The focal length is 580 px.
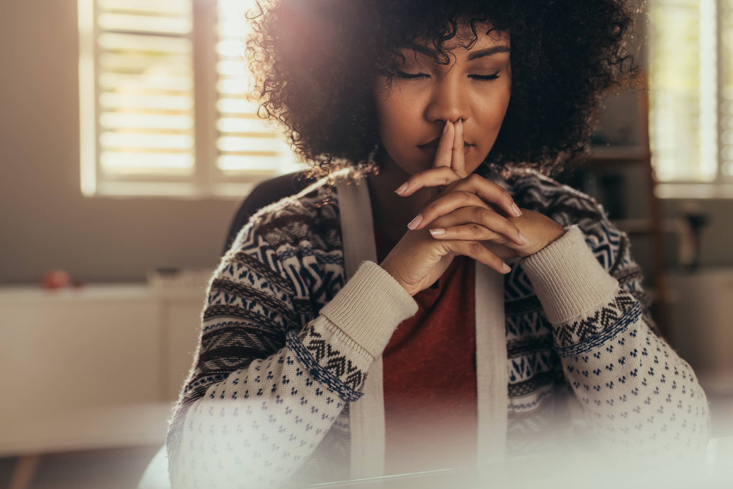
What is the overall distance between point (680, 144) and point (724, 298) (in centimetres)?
93

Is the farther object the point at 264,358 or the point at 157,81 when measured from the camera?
the point at 157,81

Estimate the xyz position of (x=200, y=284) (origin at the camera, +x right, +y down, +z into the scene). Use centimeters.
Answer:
(-62, 15, 217)

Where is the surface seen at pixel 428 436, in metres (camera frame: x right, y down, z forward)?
(0.08, 0.25, 0.77)

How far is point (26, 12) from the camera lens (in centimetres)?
227

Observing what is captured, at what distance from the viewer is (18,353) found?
1974 mm

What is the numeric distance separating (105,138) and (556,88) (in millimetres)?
2116

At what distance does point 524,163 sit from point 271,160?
6.11 feet

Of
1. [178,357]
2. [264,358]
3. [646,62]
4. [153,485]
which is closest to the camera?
[153,485]

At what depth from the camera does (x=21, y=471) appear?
6.47ft

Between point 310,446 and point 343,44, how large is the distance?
508 millimetres

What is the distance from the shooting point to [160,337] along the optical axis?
2.10 meters

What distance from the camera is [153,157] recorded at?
2.54m

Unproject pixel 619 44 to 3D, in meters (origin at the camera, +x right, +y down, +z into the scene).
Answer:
(0.37, -0.29, 0.86)

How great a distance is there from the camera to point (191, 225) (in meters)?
2.53

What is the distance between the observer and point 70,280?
236 centimetres

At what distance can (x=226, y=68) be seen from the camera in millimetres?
2575

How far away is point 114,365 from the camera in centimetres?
204

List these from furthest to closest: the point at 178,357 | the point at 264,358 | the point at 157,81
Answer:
the point at 157,81, the point at 178,357, the point at 264,358

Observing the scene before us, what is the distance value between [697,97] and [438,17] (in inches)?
125

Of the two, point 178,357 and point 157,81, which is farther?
point 157,81

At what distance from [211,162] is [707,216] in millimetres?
2617

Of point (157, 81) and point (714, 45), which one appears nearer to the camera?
point (157, 81)
